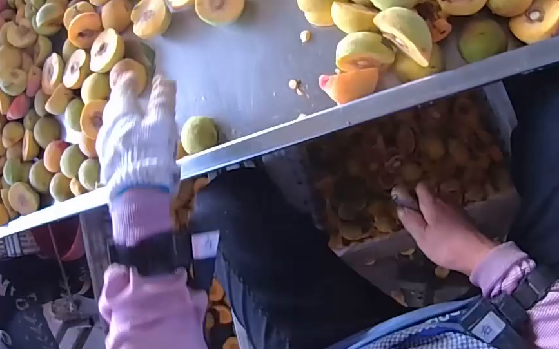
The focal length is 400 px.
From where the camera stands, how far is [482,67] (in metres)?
0.310

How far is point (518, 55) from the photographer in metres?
0.295

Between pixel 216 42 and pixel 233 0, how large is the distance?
65 mm

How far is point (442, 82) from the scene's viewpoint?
328 mm

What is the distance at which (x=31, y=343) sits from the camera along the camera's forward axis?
759 millimetres

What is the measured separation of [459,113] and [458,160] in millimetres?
76

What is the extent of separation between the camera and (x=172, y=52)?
516 millimetres

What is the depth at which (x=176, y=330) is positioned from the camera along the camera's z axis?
29.7 cm

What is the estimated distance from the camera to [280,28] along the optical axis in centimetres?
45.3

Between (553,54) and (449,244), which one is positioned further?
(449,244)

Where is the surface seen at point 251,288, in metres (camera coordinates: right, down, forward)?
(-0.030, 0.123, 0.411)

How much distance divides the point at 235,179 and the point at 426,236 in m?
0.250

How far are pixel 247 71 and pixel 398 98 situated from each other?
19.8cm

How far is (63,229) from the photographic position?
2.858 feet

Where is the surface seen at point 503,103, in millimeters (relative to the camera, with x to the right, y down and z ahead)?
(302, -92, 465)

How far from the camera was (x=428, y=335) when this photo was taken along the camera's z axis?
0.331m

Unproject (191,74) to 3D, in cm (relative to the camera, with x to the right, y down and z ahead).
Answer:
(-11.5, -13.1, 50.0)

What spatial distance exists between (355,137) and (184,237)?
0.377 m

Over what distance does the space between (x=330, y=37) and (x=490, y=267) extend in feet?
0.974
